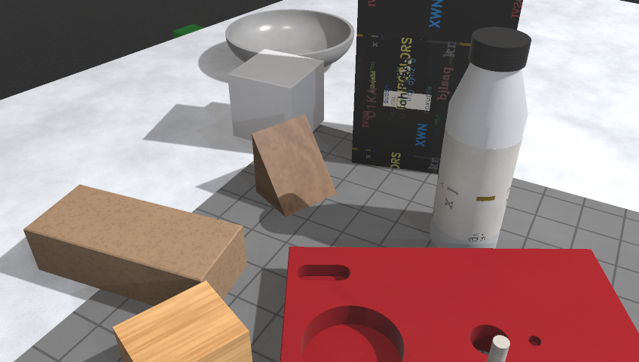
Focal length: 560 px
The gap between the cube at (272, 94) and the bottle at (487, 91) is 135 millimeters.
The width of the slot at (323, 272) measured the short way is 12 millimeters.
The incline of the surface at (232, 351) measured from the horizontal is 90 deg.
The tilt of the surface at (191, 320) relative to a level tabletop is 0 deg.
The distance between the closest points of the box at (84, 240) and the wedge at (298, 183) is 53 millimeters.
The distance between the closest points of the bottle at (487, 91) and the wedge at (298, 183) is 73 millimeters.
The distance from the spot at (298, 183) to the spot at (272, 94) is 82 millimeters.
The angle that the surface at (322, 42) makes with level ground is 32 deg.
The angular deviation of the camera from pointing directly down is 55 deg.
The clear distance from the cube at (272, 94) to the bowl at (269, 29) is 40 millimeters.
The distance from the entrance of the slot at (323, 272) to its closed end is 9 millimeters.
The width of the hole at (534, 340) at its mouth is 6 millimeters.
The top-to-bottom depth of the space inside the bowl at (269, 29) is 33 millimeters.
